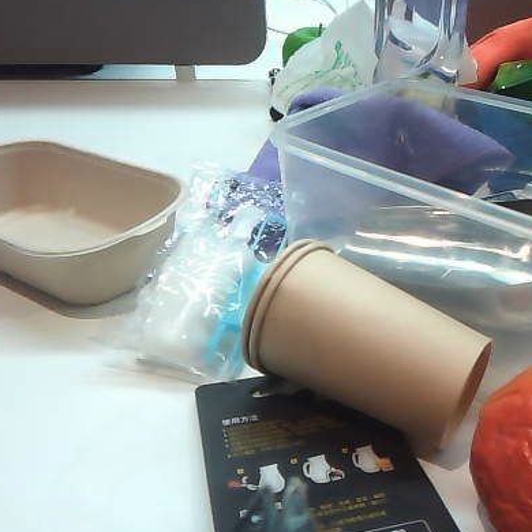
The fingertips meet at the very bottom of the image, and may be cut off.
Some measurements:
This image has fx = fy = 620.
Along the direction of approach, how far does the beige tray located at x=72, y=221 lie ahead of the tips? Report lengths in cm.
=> The gripper's remaining advance to be level with the beige tray located at x=72, y=221 is 35.0 cm.
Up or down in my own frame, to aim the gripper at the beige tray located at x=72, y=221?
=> In gripper coordinates, pointing straight at the beige tray located at x=72, y=221 requires the gripper to move down.
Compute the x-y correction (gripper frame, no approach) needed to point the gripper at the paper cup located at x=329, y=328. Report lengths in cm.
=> In the gripper's own frame, pointing the fingers straight at the paper cup located at x=329, y=328 calls for a shift of 0.2 cm to the right and 7.5 cm down.
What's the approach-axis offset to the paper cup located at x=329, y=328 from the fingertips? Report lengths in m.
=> To be level with the paper cup located at x=329, y=328, the gripper must still advance 0.160 m.
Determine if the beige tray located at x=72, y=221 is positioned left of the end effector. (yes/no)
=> yes
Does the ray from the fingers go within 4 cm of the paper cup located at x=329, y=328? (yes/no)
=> no
